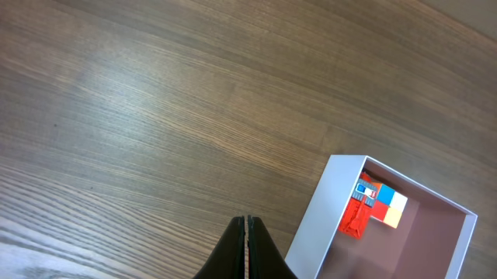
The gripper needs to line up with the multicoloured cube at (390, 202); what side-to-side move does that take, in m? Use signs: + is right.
0.204

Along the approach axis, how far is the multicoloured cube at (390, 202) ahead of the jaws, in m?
0.213

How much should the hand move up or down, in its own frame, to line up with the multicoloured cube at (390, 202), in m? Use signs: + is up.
-0.167

